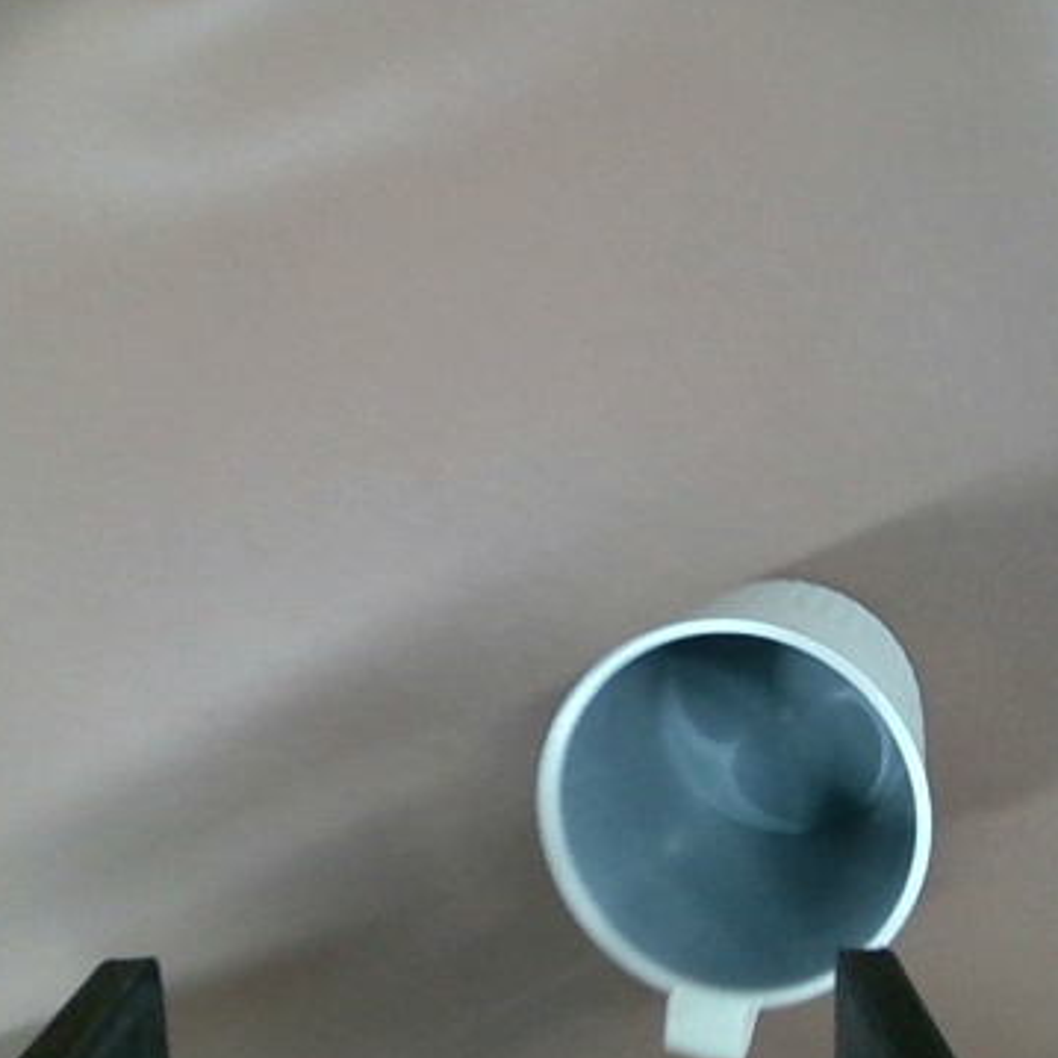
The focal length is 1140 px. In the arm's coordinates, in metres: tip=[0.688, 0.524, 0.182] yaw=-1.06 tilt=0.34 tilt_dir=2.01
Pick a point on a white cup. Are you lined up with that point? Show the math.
White cup: pixel (735, 817)
Spot straight below the gripper: (735, 711)
Error right in the picture ≈ 0.001 m
Error up in the picture ≈ -0.029 m
Picture right, in the arm's axes = (cos(yaw), sin(yaw)) = (cos(-1.06), sin(-1.06)) = (0.489, -0.872)
Picture up, in the arm's axes = (-sin(yaw), cos(yaw)) = (0.872, 0.489)
Move = error right × picture right + error up × picture up = 0.001 × (0.489, -0.872) + (-0.029) × (0.872, 0.489) = (-0.025, -0.015) m
Goal = tip + move = (0.688, 0.524) + (-0.025, -0.015) = (0.663, 0.509) m
Length of the move = √((-0.025)² + (-0.015)²) = 0.029 m
Lined up (within 0.02 m)? 0.029 ≥ 0.02, so no
